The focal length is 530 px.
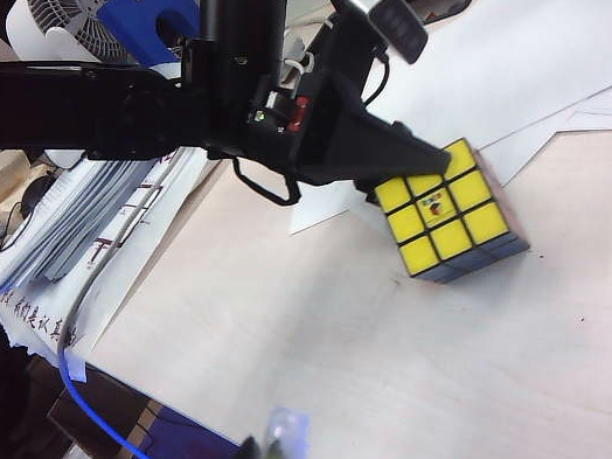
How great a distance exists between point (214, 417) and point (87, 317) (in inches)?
12.14

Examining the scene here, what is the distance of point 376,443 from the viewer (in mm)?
290

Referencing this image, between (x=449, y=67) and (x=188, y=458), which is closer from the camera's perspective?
(x=449, y=67)

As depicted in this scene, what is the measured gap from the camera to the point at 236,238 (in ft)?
1.755

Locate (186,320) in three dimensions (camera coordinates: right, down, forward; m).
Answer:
(-0.112, 0.086, 0.499)

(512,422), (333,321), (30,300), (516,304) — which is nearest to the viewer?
(512,422)

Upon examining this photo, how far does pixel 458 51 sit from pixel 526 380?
328mm

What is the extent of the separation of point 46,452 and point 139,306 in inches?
48.51

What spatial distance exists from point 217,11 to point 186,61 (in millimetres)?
39

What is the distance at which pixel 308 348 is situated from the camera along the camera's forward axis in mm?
370

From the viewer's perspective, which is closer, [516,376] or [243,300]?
[516,376]

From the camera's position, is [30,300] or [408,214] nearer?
[408,214]

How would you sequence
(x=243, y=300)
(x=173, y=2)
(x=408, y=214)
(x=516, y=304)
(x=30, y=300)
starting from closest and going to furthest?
(x=516, y=304), (x=408, y=214), (x=243, y=300), (x=30, y=300), (x=173, y=2)

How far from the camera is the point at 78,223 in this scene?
713 mm

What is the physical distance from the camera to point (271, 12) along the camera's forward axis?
1.188ft

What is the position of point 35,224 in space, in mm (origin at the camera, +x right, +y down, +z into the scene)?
(-381, -6, 755)

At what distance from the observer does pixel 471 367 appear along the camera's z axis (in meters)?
0.282

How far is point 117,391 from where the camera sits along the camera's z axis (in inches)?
44.87

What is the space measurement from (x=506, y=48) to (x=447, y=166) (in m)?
0.197

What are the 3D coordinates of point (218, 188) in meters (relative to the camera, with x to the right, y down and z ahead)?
(-0.105, -0.049, 0.641)

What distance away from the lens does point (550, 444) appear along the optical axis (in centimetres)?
23.4

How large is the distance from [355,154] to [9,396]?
1.680m

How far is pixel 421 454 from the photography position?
270mm
